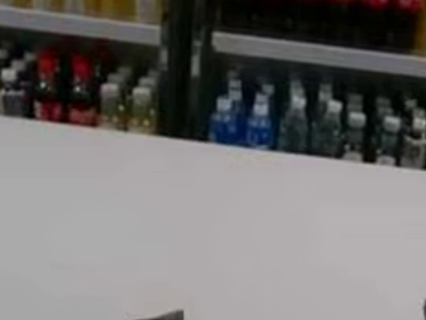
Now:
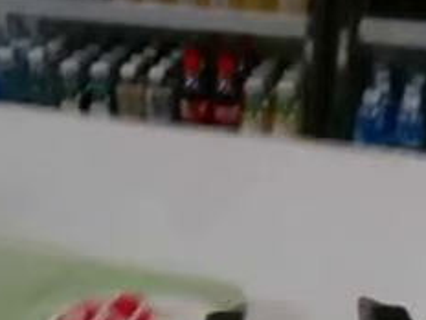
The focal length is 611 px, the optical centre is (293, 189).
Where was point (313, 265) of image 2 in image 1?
[163, 234]
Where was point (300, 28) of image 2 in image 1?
[155, 37]
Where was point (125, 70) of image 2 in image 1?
out of view
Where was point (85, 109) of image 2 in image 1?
out of view
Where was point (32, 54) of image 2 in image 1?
out of view
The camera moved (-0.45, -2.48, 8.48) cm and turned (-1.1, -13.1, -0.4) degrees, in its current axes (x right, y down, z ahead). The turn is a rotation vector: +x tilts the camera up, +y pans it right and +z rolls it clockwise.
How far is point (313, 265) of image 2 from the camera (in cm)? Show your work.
In image 1: (163, 234)
Lens distortion: small
With the camera's turn undone = (163, 234) rotated by (1.1, 13.1, 0.4) degrees = (304, 221)
Shift in y = 221 − 265 = -44 px
Pixels from centre = 221 − 189 = 32 px
Depth = (focal length × move down − pixels from centre × move ahead) ÷ shift = (611 × (-2.48) − 32 × 8.48) ÷ (-44) = (-1515.28 − 271.36) ÷ (-44) = -1786.64 ÷ (-44) = 40.6 cm
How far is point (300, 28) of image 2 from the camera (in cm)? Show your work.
In image 1: (155, 37)
Lens distortion: small
With the camera's turn undone = (155, 37) rotated by (1.1, 13.1, 0.4) degrees = (298, 28)
Shift in x = 298 − 300 = -2 px, too small to triangulate
Estimated depth ≈ 121.3 cm
